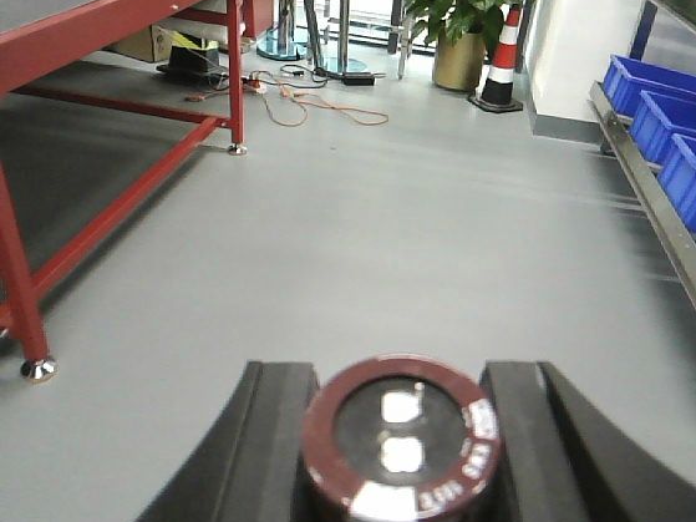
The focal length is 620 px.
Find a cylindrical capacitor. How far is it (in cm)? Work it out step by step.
Location: (402, 440)
Edge pixels: (303, 456), (498, 456)
Size in pixels = 498 − 303 = 195 px
True size ≈ 3.0 cm
Depth = focal length × true size / size in pixels = 620 × 3.0 / 195 = 9.5 cm
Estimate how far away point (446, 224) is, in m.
2.21
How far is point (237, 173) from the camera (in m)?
2.36
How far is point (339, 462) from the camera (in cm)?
9.3
